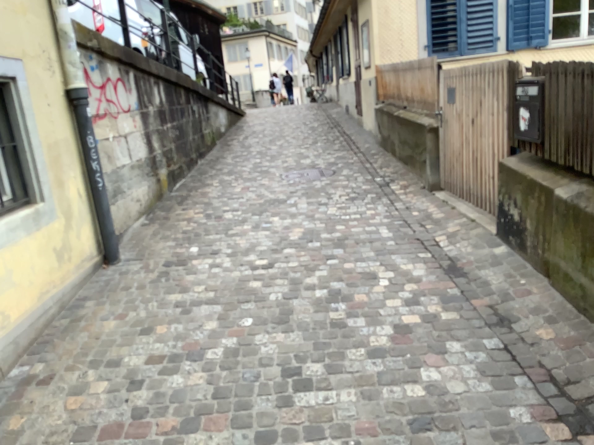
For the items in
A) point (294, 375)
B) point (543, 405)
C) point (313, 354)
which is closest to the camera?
point (543, 405)

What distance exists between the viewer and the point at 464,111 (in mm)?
4184

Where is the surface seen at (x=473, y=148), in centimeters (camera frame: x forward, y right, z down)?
(408, 153, -63)

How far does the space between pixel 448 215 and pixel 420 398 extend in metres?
2.51

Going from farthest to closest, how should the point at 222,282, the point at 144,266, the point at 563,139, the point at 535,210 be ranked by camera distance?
the point at 144,266 > the point at 222,282 > the point at 535,210 > the point at 563,139

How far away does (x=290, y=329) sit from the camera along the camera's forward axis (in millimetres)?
2711

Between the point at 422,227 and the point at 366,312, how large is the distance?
1537mm

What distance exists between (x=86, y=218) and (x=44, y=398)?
1676 millimetres

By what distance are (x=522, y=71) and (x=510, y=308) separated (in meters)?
1.52

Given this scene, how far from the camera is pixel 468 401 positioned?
2.05 meters

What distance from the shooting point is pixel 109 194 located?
12.8ft

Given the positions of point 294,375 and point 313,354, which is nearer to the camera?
point 294,375

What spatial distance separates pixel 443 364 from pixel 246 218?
2.82 metres

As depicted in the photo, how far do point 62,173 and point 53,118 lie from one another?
1.25 ft

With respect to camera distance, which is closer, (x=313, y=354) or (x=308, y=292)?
(x=313, y=354)

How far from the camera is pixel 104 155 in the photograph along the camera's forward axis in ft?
13.2

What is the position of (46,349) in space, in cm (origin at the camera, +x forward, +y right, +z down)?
(272, -138, 72)

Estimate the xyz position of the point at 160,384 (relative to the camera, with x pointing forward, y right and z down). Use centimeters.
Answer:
(233, -63, 78)

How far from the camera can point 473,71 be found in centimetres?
384

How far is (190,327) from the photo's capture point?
2830 mm

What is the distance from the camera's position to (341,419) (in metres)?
2.01

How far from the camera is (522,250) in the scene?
127 inches
